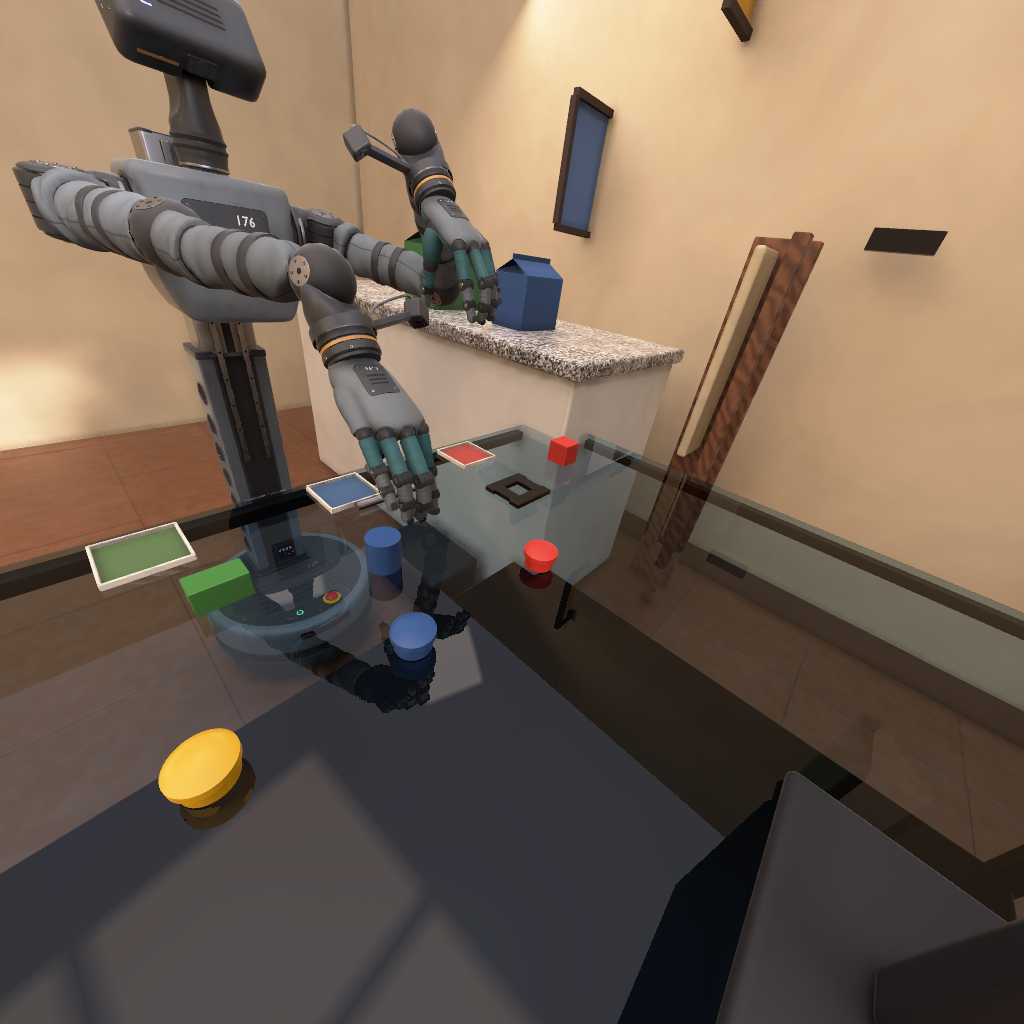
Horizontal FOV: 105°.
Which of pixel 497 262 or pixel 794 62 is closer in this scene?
pixel 794 62

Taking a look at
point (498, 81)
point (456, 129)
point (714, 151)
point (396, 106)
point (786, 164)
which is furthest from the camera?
point (396, 106)

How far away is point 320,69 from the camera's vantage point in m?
2.17

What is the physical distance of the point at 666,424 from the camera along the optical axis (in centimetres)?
170.5

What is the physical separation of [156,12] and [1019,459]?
200.8cm

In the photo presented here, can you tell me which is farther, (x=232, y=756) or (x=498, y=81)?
(x=498, y=81)

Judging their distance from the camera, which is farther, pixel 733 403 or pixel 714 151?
pixel 714 151

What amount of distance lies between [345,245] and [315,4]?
2568mm

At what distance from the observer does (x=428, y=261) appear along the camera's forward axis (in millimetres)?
569

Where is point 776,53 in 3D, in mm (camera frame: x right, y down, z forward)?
(767, -1330, 1138)

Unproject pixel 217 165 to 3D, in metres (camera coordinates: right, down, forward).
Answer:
(-0.485, -0.571, 0.646)

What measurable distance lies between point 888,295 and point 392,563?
1.57 metres

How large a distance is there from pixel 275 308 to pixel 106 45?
7.257ft

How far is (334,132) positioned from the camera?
234.0 centimetres

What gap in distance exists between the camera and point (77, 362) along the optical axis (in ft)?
6.58

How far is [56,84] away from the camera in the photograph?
1621 millimetres

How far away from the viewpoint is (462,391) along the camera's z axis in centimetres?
125.0

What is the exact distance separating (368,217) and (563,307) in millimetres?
1709

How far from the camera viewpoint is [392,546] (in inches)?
20.79

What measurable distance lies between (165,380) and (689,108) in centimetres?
284.7

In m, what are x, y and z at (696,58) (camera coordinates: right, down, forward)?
(0.591, -1.453, 1.257)

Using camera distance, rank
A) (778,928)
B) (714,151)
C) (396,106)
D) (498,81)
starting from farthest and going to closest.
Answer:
(396,106) → (498,81) → (714,151) → (778,928)

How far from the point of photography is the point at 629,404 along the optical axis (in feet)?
4.09
